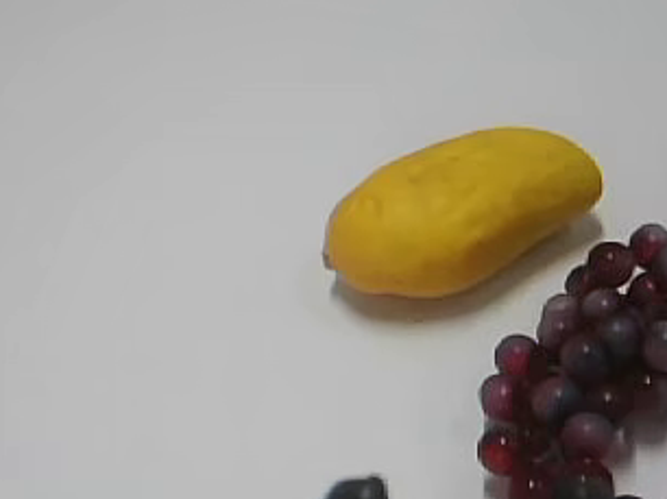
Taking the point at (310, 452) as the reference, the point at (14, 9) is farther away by 0.218 m.
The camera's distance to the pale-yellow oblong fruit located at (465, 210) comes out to 0.409 m.
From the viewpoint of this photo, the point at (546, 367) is 0.374 m away.
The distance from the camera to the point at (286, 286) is 0.453 m.
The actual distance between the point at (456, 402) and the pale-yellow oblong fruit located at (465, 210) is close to 0.074 m.
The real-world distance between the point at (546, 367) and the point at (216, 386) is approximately 0.128 m.
